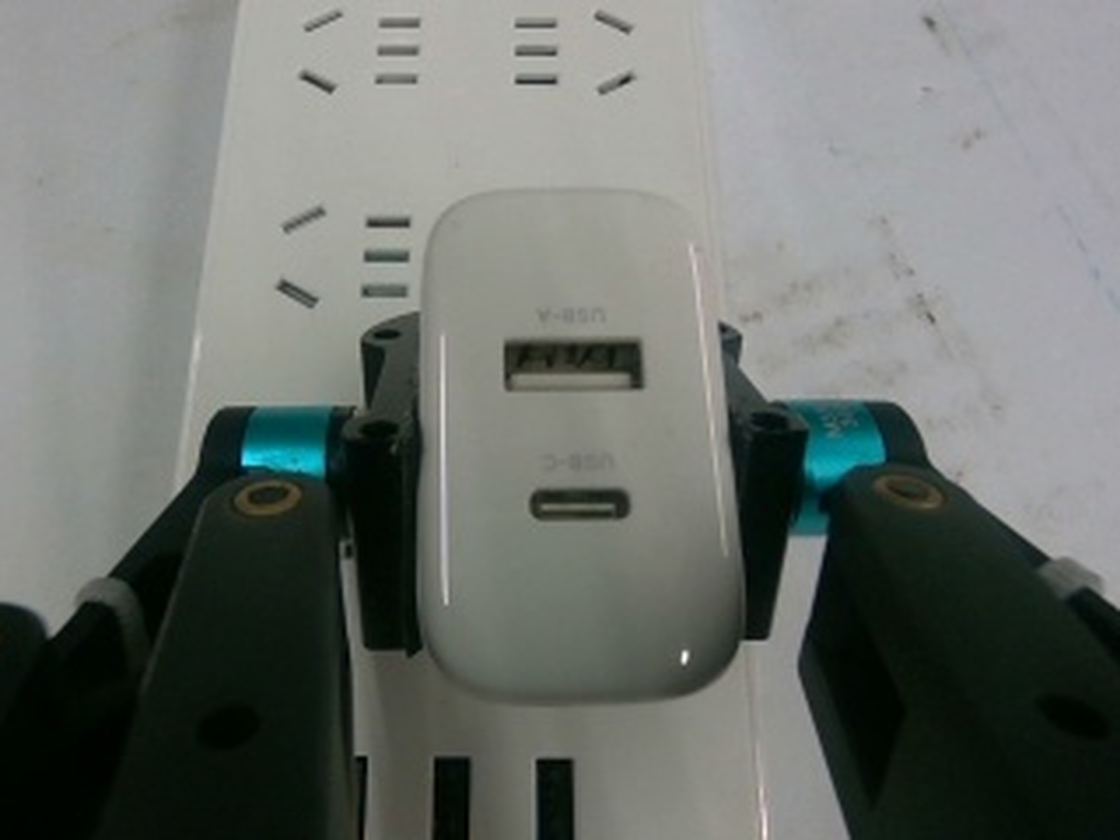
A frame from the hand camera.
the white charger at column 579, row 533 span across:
3.2cm.
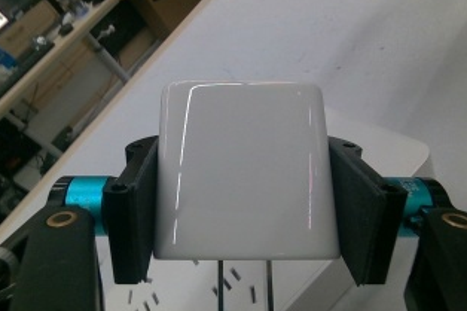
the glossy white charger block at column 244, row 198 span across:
4.1cm.
